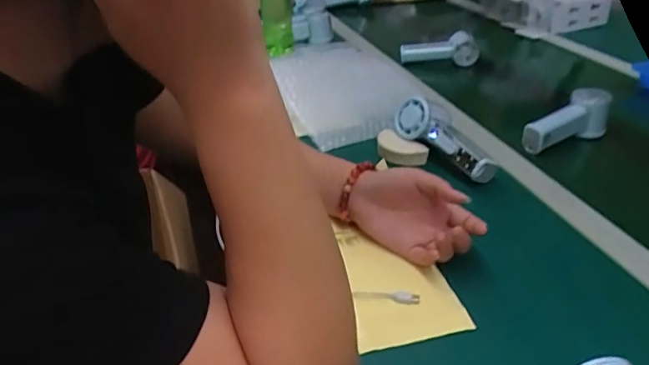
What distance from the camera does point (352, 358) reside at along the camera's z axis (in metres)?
0.334

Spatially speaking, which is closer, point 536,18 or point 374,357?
point 374,357

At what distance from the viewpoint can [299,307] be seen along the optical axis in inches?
11.83

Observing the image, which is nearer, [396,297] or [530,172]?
[396,297]

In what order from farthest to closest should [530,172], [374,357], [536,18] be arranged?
[536,18]
[530,172]
[374,357]

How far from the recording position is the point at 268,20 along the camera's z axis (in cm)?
100.5

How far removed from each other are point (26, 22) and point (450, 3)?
140.5 cm

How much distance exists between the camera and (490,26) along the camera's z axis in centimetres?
131.2

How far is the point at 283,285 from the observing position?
0.966 ft

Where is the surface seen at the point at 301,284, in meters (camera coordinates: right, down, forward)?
(-0.013, 0.060, 0.296)

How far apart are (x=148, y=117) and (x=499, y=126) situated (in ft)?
3.514

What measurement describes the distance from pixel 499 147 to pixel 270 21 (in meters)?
0.578

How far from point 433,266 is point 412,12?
3.962 feet

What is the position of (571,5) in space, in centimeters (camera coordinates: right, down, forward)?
(57.9, -41.5, 118.4)

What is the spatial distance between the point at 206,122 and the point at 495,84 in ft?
3.901

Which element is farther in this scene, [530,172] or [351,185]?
[530,172]

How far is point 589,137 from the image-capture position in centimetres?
73.2

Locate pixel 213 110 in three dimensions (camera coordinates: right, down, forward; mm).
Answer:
(-66, -43, 301)

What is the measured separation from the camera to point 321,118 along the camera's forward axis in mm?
804

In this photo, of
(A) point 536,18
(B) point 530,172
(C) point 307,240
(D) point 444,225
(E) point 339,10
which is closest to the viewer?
(C) point 307,240

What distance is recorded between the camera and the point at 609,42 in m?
1.301

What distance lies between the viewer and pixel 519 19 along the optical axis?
123.9 cm

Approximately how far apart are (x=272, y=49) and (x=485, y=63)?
0.655m
